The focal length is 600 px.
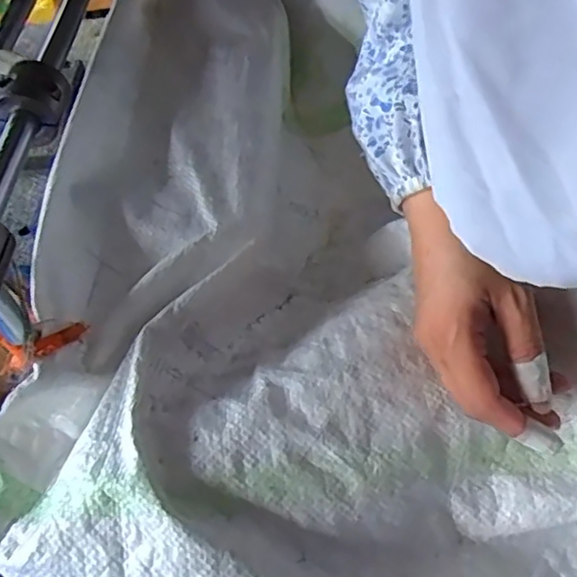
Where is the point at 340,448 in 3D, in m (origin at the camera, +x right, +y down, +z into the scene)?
(0.027, 0.083, 0.318)

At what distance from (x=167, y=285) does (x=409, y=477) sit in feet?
0.587

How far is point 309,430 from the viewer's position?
318mm

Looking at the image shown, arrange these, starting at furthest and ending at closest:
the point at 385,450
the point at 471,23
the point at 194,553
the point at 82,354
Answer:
1. the point at 82,354
2. the point at 385,450
3. the point at 194,553
4. the point at 471,23

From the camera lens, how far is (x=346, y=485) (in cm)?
31.5

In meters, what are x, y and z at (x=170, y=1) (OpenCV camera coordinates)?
(-0.114, -0.275, 0.566)

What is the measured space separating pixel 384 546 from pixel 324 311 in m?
0.175

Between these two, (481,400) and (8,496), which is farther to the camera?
(8,496)

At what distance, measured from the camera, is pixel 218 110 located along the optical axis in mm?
470

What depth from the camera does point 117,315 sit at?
0.362 meters

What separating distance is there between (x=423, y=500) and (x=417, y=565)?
3.3 centimetres

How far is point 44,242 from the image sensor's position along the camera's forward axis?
36.4 centimetres

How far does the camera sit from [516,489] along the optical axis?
331 millimetres

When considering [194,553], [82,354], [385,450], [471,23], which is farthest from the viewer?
[82,354]

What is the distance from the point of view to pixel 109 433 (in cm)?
32.2

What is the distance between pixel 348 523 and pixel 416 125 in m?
0.209

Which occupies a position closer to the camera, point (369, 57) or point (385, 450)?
point (385, 450)

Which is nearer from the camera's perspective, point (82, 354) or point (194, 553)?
point (194, 553)

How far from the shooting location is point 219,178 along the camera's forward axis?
1.370ft

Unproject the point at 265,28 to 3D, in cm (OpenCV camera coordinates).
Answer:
(-2.2, -24.0, 54.8)

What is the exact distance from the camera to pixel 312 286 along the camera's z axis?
0.485 metres

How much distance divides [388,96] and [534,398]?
0.172 meters

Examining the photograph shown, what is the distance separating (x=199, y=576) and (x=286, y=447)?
2.85 inches
